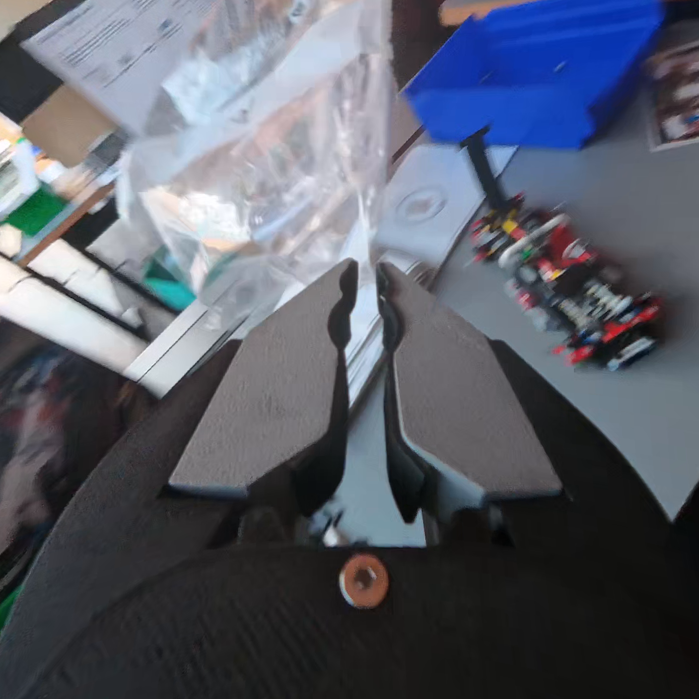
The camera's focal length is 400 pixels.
How far into the scene is the spot at pixel column 488, row 391, counting from the camera? 82 millimetres
distance camera the spot at pixel column 200, row 130 158 millimetres
Tell me how far into the scene the spot at pixel column 169, row 441 sits, measured from the camera. 76 millimetres
Checking: how far is the spot at pixel column 337, row 190 from my camera right now? 136 millimetres
Would the spot at pixel column 378, row 144 be farther from the viewpoint than the spot at pixel column 586, row 157? No
